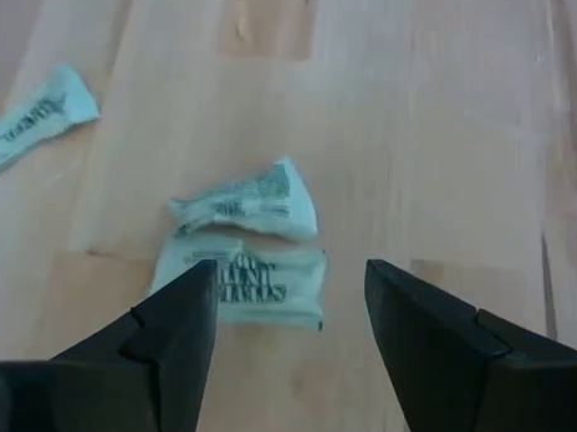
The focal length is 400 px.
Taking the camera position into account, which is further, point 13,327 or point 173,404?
point 13,327

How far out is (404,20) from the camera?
17.4cm

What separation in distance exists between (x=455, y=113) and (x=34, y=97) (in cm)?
17.7

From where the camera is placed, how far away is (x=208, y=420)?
0.133 metres

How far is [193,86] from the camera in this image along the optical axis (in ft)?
0.557

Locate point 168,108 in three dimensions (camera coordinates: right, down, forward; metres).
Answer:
(-0.051, -0.045, 0.167)

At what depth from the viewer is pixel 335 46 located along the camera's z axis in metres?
0.172

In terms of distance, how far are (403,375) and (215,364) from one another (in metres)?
0.072

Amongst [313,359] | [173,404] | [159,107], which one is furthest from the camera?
[159,107]

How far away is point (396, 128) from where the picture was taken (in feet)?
0.525

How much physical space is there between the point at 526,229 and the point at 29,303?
0.183 metres

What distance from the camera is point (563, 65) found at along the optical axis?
165 mm

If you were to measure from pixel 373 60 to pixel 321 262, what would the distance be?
90 mm

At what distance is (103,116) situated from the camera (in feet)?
0.549

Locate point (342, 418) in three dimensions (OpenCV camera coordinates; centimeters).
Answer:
(1.7, 6.5, 13.1)

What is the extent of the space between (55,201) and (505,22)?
0.653 ft

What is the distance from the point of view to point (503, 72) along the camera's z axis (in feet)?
0.541

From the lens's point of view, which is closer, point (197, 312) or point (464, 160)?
point (197, 312)

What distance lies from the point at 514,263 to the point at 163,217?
0.416 ft

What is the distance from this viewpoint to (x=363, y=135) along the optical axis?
0.523ft

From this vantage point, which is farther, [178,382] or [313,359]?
[313,359]

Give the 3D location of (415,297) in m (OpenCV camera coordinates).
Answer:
(0.026, 0.017, 0.084)

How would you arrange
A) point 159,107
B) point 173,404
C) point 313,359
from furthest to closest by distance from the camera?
1. point 159,107
2. point 313,359
3. point 173,404
